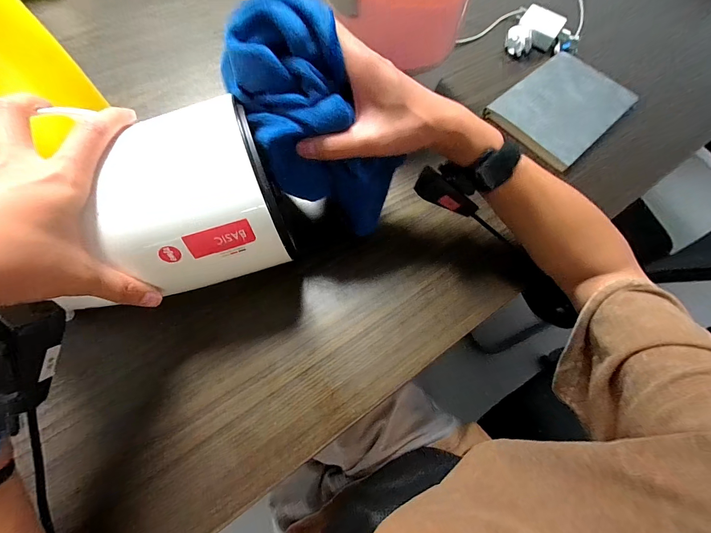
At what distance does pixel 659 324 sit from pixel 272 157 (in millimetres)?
327

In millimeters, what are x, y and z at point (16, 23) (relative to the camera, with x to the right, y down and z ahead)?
(-292, -209, 271)

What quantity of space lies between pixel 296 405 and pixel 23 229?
242mm

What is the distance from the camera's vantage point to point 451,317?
358 millimetres

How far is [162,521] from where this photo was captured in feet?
0.873

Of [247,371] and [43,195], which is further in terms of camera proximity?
[247,371]

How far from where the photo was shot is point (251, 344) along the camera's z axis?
334 millimetres

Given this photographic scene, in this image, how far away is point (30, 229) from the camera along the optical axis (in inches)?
6.97

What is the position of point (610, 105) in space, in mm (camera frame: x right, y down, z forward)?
(395, -250, 489)

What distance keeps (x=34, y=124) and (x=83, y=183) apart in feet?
0.200

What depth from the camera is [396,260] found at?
0.387 meters

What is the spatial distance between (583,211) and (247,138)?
12.20 inches

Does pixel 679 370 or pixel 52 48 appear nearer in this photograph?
pixel 679 370

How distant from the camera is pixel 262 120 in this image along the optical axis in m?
0.246

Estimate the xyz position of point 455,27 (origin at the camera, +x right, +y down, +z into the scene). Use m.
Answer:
(0.120, -0.286, 0.377)

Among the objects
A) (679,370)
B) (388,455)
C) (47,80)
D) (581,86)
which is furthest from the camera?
(581,86)

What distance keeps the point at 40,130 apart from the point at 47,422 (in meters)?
0.251

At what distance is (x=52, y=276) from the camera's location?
188mm

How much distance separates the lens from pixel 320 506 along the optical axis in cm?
42.2

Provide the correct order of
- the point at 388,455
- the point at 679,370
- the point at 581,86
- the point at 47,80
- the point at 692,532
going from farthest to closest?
the point at 581,86 > the point at 388,455 > the point at 47,80 > the point at 679,370 > the point at 692,532

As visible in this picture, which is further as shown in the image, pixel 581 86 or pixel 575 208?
pixel 581 86

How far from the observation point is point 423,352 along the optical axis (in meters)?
0.338

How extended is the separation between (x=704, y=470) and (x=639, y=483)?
40mm
